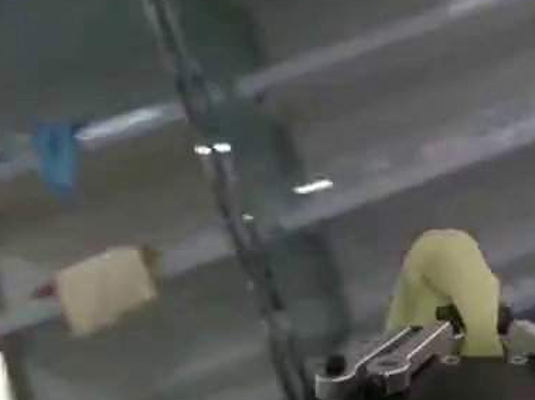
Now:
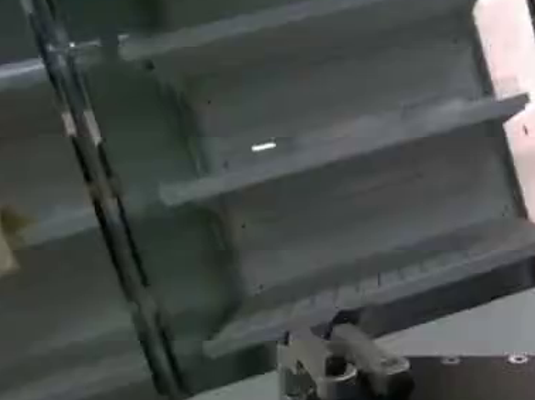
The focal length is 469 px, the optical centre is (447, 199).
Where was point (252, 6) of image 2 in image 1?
[341, 36]
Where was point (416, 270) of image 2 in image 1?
[532, 281]
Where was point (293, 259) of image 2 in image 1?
[396, 280]
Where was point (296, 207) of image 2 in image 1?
[396, 227]
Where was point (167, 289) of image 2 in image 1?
[293, 312]
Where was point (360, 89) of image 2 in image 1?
[449, 106]
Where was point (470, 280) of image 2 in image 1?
out of view
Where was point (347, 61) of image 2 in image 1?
[435, 80]
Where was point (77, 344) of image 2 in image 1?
[197, 376]
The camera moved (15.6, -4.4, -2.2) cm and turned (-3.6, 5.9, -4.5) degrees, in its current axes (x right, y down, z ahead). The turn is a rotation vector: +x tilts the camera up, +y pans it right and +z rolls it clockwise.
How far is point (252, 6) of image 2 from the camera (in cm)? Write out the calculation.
Match in image 1: (341, 36)
Lens distortion: small
With the camera's turn undone = (341, 36) rotated by (3.6, -5.9, 4.5) degrees = (301, -13)
Disparity in x = 301 - 252 = 49 px
Pixels from centre = 301 - 447 = -146 px
Depth = (focal length * move right - pixels from centre * move ahead) / disparity = (469 * 15.6 - (-146) * (-2.2)) / 49 = (7316.4 - 321.2) / 49 = 6995.2 / 49 = 142.8 cm
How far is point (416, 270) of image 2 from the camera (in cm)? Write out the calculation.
Match in image 1: (532, 281)
Lens distortion: small
With the camera's turn undone = (532, 281) rotated by (3.6, -5.9, 4.5) degrees = (477, 254)
Disparity in x = 477 - 416 = 61 px
Pixels from centre = 477 - 447 = 30 px
Depth = (focal length * move right - pixels from centre * move ahead) / disparity = (469 * 15.6 - 30 * (-2.2)) / 61 = (7316.4 - (-66)) / 61 = 7382.4 / 61 = 121.0 cm
